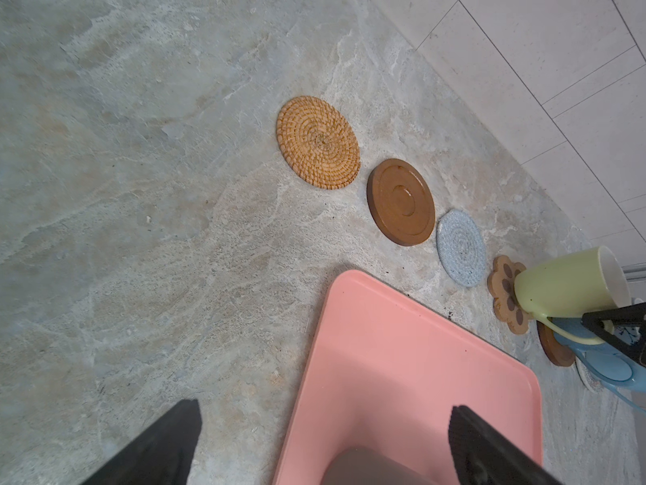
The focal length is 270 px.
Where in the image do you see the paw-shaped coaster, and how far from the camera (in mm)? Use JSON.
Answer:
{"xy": [506, 294], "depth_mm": 424}

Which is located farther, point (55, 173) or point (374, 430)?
point (374, 430)

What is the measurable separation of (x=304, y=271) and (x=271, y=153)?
119 mm

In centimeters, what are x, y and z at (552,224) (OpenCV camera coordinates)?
(48.9, -3.3, 57.6)

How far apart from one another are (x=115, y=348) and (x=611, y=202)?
36.25 inches

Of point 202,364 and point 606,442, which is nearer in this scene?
point 202,364

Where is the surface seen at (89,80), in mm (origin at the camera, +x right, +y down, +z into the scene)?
(-184, -119, 222)

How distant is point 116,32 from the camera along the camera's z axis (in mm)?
243

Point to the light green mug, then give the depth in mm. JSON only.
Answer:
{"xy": [567, 285], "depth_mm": 362}

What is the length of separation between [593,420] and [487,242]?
14.50 inches

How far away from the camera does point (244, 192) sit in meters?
0.26

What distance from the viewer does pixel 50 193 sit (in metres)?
0.19

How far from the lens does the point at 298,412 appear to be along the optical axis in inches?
8.84

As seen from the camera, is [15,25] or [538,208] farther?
[538,208]

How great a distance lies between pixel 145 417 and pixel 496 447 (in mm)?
212

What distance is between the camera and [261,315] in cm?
23.6

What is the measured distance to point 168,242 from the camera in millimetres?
217

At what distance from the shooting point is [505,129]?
0.57 m

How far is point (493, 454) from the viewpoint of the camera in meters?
0.07
